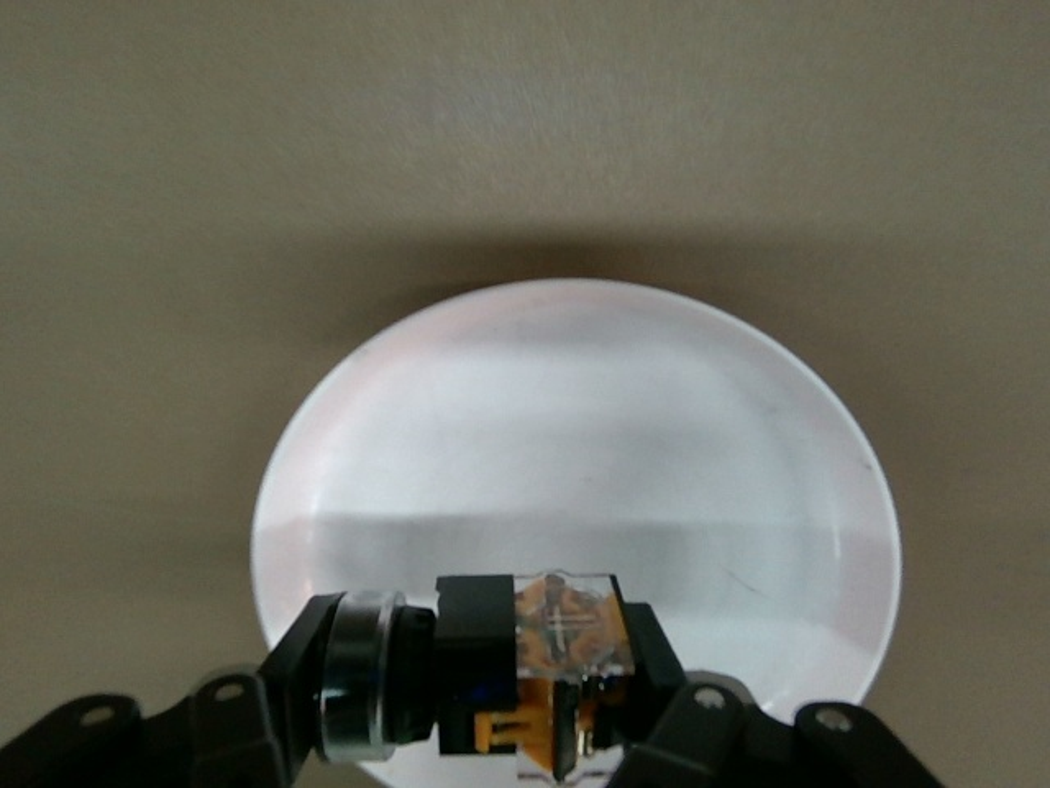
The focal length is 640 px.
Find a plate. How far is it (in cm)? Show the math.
Pixel: (575, 426)
Opposite edges: (280, 440), (896, 529)
Span in pixels = √((896 - 280)² + (529 - 440)²) = 622 px
Real span ≈ 16.8 cm
Depth = focal length × real span / span in pixels = 640 × 16.8 / 622 = 17.3 cm
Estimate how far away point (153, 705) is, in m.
0.23
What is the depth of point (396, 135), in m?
0.17
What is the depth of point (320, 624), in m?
0.14
